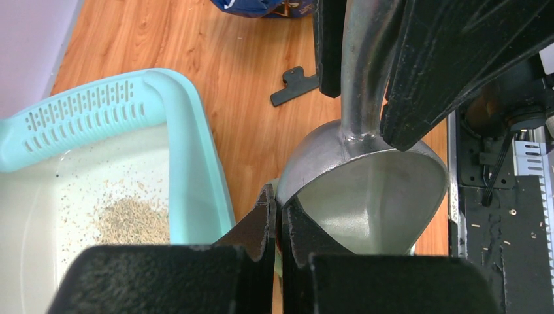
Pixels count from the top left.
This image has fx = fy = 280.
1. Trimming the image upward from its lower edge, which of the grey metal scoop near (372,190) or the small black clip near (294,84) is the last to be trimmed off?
the small black clip
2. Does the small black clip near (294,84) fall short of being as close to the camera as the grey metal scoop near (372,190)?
yes
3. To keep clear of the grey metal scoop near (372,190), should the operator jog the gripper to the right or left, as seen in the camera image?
left
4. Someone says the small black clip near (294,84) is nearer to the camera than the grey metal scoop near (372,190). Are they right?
no
